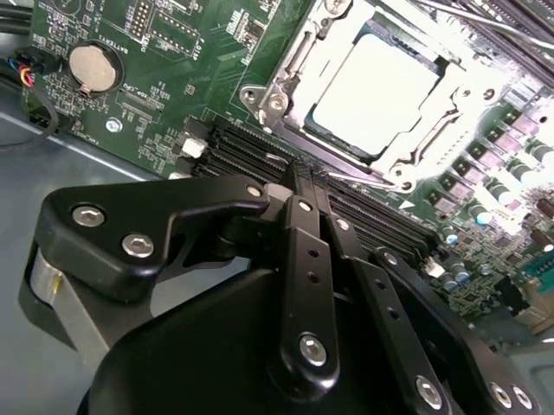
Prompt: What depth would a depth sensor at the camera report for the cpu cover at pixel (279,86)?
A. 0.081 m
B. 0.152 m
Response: B.

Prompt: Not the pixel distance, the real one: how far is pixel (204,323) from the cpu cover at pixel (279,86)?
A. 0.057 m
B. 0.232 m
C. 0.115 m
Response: C.

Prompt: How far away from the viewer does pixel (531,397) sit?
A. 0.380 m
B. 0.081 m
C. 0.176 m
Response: B.

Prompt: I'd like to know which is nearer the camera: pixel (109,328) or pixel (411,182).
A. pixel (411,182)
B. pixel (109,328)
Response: B.

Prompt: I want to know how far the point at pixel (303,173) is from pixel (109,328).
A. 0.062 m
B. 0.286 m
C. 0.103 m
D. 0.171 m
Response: C.

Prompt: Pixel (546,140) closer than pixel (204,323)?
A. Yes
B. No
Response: B.

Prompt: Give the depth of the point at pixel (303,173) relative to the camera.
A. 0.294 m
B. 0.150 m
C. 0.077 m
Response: B.

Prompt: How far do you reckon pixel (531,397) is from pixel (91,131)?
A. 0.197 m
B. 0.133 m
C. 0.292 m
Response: A.

